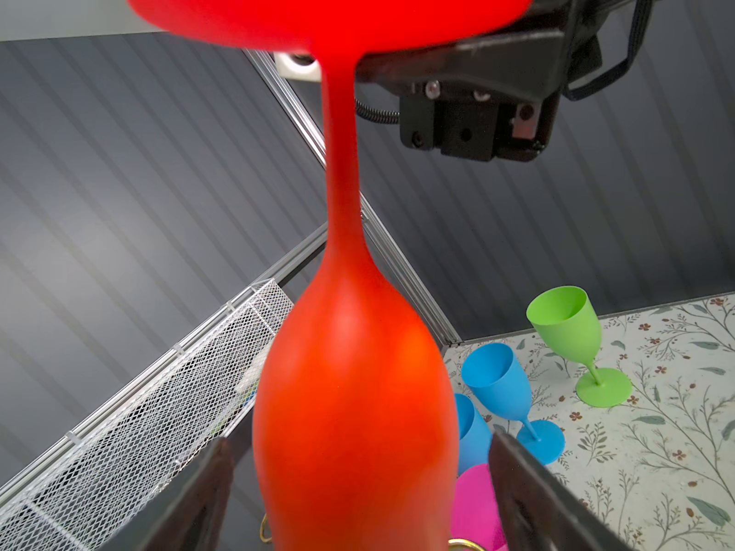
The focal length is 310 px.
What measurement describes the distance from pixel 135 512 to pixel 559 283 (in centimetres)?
78.7

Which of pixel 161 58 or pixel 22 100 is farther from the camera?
pixel 161 58

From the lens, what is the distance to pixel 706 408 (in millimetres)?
403

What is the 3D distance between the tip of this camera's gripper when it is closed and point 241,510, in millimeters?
516

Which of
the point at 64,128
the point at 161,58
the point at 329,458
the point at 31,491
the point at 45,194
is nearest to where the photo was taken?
the point at 329,458

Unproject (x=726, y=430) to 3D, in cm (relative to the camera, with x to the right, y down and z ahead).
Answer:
(42.5, 17.2, 37.5)

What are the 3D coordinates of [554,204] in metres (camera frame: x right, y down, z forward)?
(0.361, -0.128, 0.607)

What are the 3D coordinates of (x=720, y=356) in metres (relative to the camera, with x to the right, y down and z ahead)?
(0.487, 0.105, 0.437)

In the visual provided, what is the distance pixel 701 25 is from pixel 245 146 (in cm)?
74.0

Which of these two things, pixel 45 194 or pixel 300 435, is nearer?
pixel 300 435

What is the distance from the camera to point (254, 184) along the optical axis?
25.59 inches

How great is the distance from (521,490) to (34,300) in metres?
0.557

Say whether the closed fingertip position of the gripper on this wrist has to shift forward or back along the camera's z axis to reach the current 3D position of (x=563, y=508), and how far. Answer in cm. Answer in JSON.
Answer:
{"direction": "back", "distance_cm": 2.8}

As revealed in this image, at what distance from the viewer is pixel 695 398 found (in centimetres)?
41.9

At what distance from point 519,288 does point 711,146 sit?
14.77 inches

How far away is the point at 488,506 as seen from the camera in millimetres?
355

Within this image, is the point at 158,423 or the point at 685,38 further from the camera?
the point at 685,38

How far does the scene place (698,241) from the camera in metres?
0.532

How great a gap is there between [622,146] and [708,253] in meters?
0.230

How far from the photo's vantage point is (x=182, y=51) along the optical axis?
625mm

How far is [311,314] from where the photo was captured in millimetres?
86

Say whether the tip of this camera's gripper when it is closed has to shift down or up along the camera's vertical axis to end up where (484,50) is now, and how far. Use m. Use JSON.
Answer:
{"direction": "up", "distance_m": 0.112}

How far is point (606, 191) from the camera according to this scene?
0.554 metres

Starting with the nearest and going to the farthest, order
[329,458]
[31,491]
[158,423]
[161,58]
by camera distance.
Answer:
[329,458] → [31,491] → [158,423] → [161,58]

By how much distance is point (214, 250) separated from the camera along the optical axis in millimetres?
554

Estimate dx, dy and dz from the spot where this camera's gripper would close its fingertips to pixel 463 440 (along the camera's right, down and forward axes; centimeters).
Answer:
(12.3, 14.3, 29.8)

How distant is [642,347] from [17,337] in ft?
2.927
